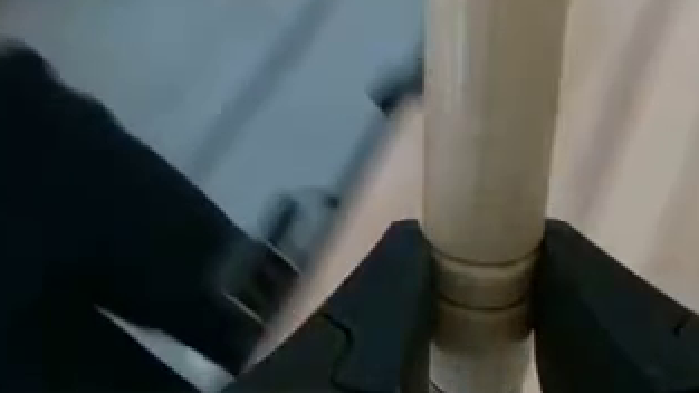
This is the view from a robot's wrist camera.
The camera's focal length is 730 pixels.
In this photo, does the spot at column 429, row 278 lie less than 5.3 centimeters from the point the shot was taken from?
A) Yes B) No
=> B
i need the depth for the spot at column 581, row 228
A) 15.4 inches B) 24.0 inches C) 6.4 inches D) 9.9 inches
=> A
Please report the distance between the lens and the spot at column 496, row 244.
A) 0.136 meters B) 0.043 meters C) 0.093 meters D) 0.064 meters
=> C
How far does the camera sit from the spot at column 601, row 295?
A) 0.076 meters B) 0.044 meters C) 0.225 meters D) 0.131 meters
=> A
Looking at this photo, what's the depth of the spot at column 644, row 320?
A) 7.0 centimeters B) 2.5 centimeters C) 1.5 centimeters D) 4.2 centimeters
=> A
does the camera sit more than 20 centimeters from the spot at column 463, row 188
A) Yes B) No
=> B
